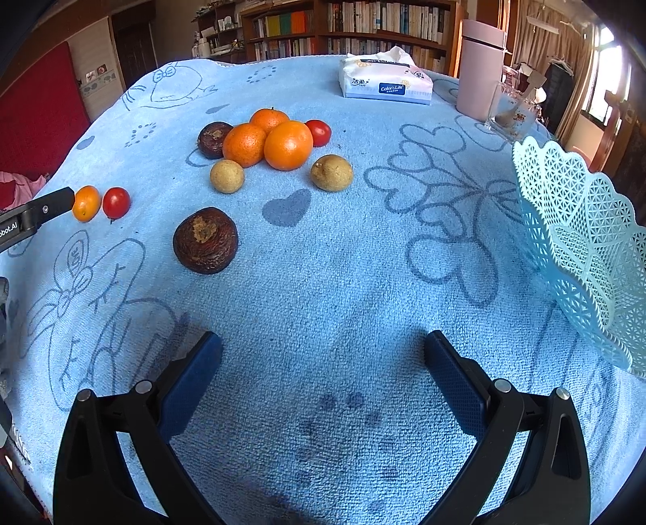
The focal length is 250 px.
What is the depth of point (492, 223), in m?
0.147
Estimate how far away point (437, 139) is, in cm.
21.0
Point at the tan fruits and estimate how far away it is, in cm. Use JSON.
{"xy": [332, 173], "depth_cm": 15.2}
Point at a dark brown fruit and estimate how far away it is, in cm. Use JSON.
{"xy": [204, 239], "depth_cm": 12.4}
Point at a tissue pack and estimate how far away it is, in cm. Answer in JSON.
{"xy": [386, 83], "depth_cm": 25.4}
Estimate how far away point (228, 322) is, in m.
0.117
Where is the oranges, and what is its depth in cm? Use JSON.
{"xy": [288, 144], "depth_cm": 16.7}
